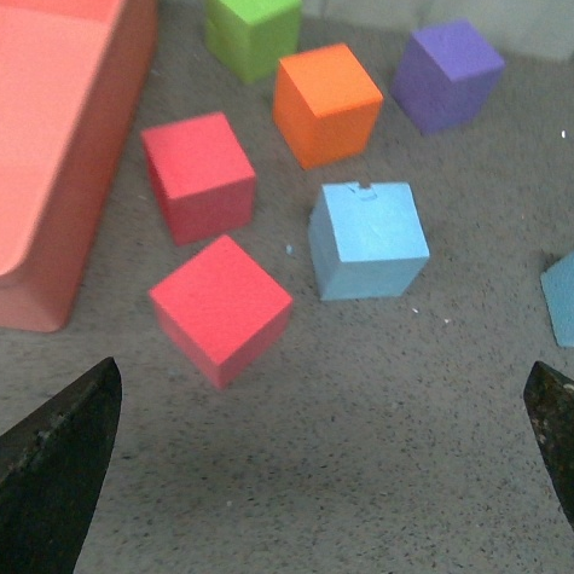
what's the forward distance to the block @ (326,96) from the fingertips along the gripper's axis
That'd be 30.1 cm.
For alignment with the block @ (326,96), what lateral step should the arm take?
3.0 cm right to line up with the block @ (326,96).
